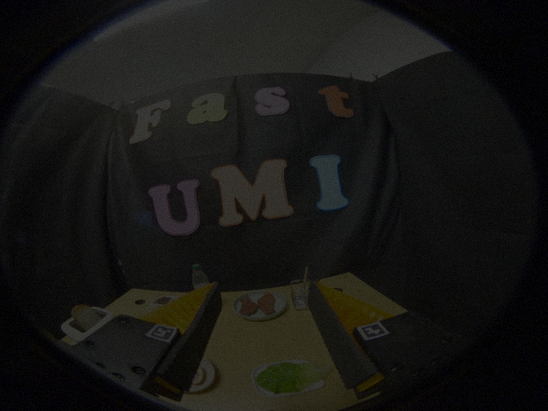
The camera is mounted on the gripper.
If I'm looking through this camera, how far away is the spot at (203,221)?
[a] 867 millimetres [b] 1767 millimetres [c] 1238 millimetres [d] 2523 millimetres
a
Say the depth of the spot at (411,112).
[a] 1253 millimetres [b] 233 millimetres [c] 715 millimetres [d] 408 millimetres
c
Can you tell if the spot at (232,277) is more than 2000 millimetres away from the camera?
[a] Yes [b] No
b
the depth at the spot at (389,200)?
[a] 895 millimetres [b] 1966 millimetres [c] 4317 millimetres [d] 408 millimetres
a
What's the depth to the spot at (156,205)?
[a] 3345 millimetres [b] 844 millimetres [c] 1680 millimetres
b
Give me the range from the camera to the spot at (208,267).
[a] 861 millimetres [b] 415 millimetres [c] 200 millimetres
a
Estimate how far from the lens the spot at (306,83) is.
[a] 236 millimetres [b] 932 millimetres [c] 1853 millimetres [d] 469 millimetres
b
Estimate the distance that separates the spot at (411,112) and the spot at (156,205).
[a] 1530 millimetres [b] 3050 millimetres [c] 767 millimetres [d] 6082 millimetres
a
